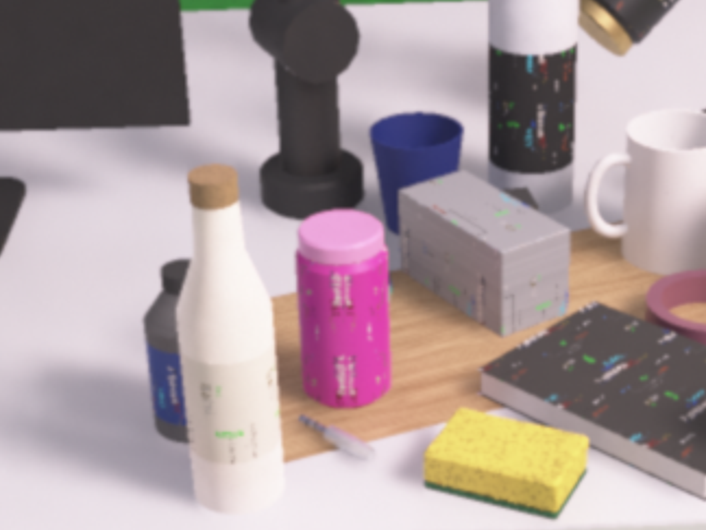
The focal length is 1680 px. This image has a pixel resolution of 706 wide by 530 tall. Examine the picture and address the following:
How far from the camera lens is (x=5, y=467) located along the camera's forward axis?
116.2 centimetres

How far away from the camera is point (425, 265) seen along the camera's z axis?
4.443 feet

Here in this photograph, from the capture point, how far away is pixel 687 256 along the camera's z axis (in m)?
1.359

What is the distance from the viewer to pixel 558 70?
55.87 inches

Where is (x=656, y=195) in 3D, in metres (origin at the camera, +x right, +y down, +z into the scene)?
(0.243, -0.056, 1.341)

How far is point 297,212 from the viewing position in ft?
4.854

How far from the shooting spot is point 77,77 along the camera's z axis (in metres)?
1.432

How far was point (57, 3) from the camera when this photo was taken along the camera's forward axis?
1402 mm

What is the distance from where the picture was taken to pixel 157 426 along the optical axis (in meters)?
1.189

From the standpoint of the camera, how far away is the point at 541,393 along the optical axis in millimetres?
1176
